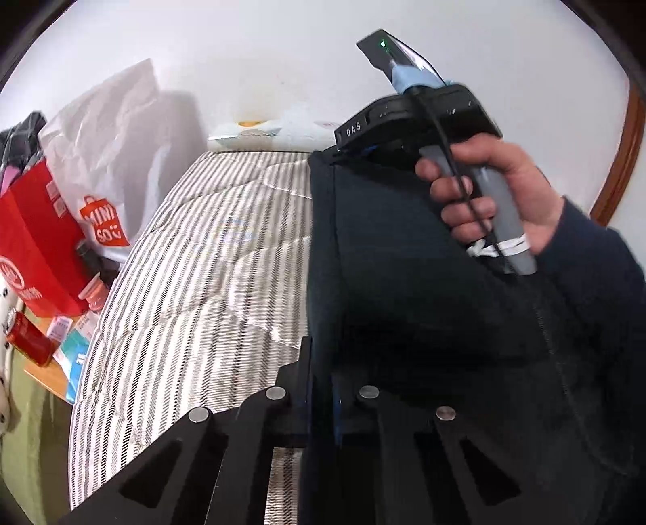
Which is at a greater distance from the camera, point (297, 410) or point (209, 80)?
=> Point (209, 80).
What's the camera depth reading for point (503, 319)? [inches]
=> Approx. 5.1 in.
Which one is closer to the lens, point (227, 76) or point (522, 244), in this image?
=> Point (522, 244).
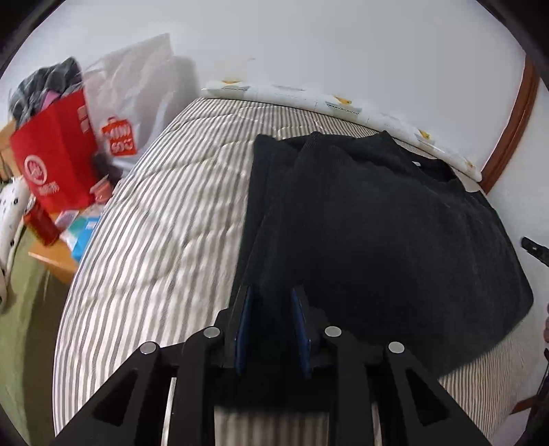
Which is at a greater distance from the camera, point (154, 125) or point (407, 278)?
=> Point (154, 125).
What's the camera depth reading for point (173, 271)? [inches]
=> Approx. 5.7 in.
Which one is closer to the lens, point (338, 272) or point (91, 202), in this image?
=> Point (338, 272).
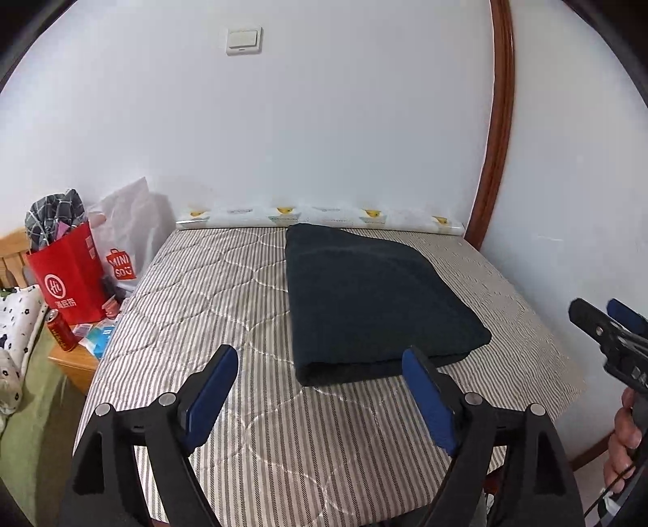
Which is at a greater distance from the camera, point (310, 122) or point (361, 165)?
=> Point (361, 165).
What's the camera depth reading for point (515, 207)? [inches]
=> Approx. 24.1 in.
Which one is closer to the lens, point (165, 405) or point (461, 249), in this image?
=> Point (165, 405).
